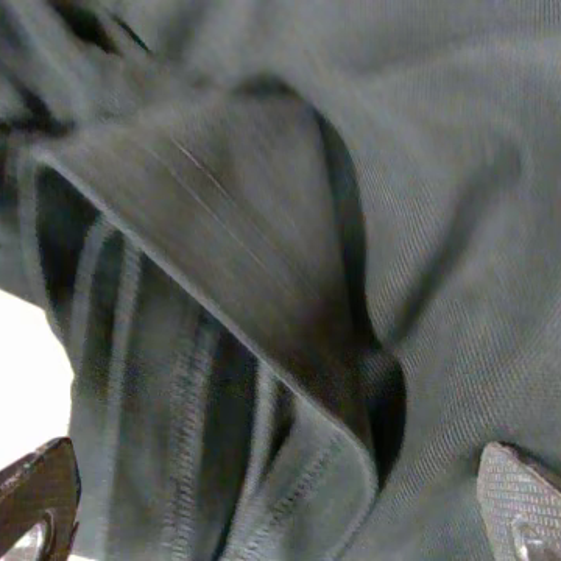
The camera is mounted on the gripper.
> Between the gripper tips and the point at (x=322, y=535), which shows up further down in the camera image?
The point at (x=322, y=535) is further down in the camera image.
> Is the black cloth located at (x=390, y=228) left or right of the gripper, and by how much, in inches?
I need to move sideways to line up with the black cloth located at (x=390, y=228), and the move is 0.9in right.
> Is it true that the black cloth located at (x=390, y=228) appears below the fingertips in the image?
No.
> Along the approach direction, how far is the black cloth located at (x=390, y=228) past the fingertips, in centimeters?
In the pointing direction, the distance still to close between the jaws and the black cloth located at (x=390, y=228) is 3.7cm.
